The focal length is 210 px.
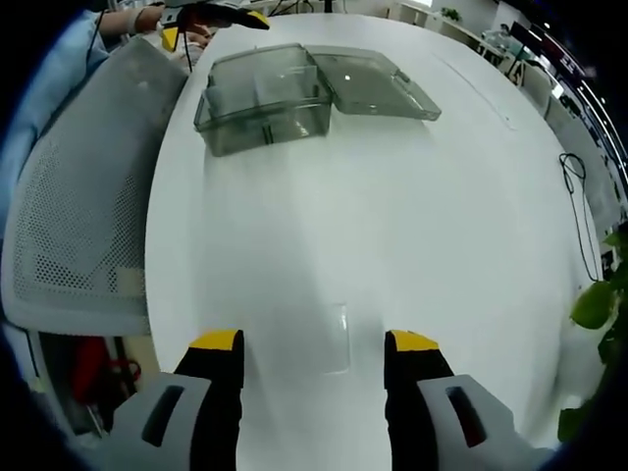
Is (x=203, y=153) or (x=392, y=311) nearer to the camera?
(x=392, y=311)

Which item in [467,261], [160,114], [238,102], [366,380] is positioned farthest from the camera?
[160,114]

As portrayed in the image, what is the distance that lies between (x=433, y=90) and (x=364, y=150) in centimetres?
20.9

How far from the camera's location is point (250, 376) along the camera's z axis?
11.5cm

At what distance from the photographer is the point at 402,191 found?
0.519 feet

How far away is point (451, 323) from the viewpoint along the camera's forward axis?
0.125 m

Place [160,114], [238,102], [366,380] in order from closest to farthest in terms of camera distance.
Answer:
[366,380] → [238,102] → [160,114]

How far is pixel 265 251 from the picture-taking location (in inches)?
5.61

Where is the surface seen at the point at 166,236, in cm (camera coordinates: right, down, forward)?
(-12.8, -0.3, 14.6)

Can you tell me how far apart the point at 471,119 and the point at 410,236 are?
24.7cm

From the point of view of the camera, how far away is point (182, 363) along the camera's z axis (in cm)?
6.3

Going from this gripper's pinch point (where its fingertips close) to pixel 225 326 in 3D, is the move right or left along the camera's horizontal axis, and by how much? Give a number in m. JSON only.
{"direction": "left", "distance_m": 0.066}

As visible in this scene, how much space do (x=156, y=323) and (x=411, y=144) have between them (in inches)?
11.20

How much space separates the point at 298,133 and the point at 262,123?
1.43 inches

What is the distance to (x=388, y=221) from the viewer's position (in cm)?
15.0

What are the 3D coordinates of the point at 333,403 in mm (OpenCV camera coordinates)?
(13, 112, 109)

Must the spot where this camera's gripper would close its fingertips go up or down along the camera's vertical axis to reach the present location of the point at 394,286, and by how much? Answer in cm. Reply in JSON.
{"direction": "up", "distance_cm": 3.0}

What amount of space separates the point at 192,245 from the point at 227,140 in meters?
0.091

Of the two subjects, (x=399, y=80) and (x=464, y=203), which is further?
(x=399, y=80)

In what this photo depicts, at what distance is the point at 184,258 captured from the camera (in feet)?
0.460

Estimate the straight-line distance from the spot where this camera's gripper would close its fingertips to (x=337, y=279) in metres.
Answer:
0.039

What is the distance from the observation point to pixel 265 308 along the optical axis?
0.130 meters

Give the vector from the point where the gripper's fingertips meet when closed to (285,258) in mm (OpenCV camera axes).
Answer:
(-24, -49, 15)

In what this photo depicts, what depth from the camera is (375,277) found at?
137 millimetres

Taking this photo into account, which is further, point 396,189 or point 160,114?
point 160,114

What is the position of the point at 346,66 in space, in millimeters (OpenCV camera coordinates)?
(39, -212, 185)

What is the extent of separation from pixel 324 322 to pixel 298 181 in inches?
4.23
